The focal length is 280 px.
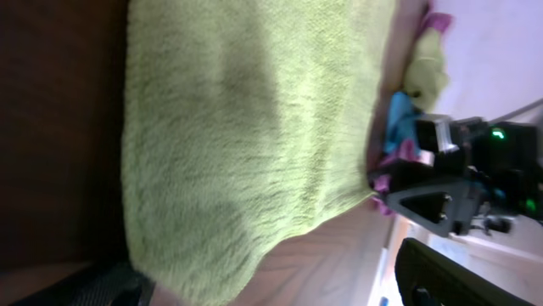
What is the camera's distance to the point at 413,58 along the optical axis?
0.51 m

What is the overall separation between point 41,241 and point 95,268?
0.01 meters

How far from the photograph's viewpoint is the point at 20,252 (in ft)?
0.21

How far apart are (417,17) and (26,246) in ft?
2.06

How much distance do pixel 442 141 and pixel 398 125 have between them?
0.20 meters

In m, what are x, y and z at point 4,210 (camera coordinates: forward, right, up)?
(0.061, -0.060, -0.013)

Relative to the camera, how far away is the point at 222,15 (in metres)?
0.10

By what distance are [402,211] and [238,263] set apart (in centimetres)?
22.2

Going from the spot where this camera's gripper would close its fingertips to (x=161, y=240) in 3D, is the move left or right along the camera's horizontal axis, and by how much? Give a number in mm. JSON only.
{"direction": "left", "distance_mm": 38}

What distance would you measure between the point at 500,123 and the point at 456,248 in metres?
3.67

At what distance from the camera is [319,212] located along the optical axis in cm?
22.1

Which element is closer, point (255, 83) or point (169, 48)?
point (169, 48)

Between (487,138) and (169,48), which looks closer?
(169,48)

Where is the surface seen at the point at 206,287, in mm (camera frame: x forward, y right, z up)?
(119, -29, -58)

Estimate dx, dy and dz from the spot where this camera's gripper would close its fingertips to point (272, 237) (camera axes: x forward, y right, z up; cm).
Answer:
(7.4, 0.1, -1.8)

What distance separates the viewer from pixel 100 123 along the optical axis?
0.07 metres

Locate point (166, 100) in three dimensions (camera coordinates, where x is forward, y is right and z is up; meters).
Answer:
(0.088, -0.034, 0.017)

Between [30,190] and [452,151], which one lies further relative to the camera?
[452,151]

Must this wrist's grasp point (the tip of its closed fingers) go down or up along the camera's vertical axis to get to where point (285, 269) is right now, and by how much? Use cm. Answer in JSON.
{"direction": "down", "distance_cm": 5.8}

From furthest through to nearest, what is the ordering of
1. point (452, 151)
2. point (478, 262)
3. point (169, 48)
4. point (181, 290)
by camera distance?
point (478, 262), point (452, 151), point (181, 290), point (169, 48)

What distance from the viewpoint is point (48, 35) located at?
61 millimetres

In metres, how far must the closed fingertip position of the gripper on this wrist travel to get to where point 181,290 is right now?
0.04

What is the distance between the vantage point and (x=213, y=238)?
12.0 centimetres

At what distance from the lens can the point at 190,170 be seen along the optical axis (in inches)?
3.96

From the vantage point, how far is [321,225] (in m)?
0.27

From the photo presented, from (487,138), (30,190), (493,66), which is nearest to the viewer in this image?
(30,190)

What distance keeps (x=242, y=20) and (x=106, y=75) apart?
0.06 metres
